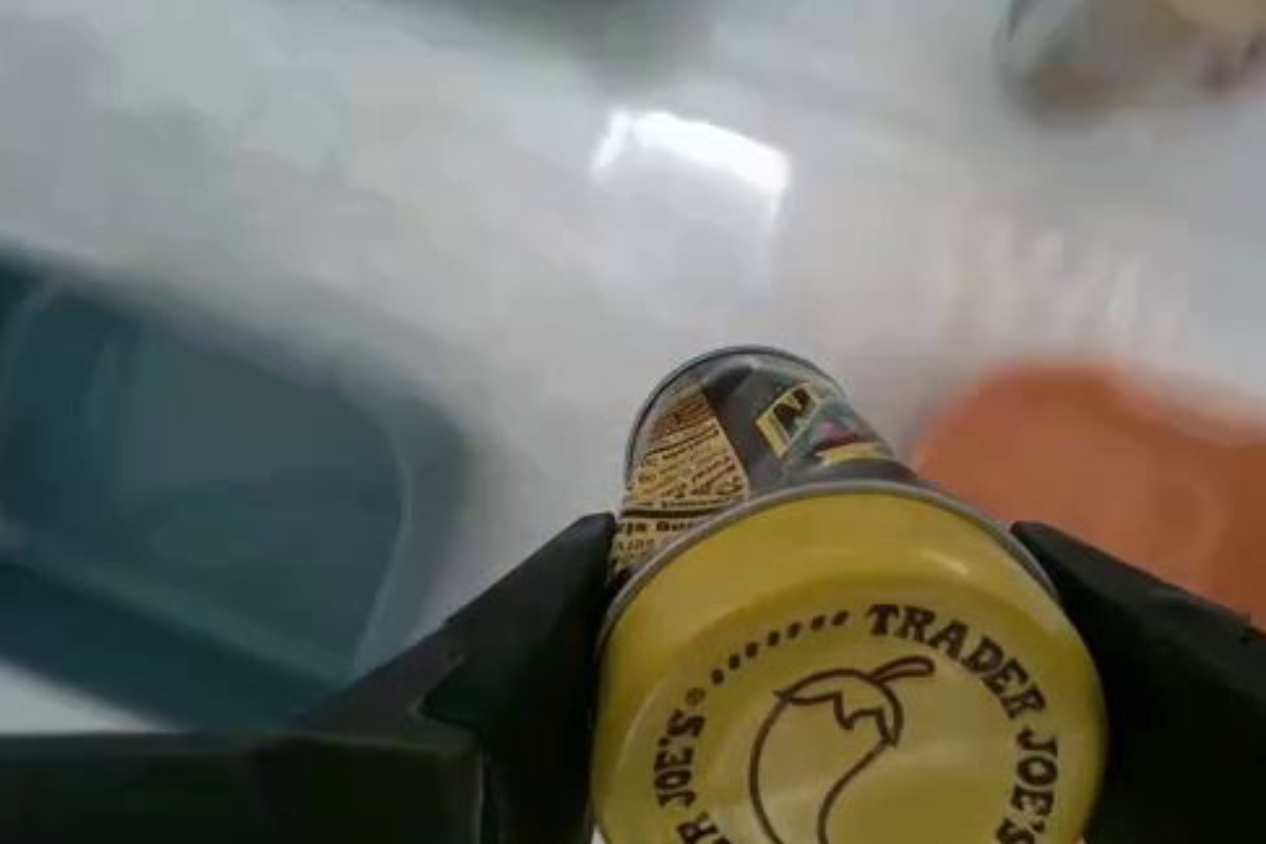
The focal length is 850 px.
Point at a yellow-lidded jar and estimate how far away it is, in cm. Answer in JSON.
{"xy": [814, 681], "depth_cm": 7.2}
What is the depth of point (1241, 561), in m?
0.294
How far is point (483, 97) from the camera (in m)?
0.305
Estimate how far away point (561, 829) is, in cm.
7.9
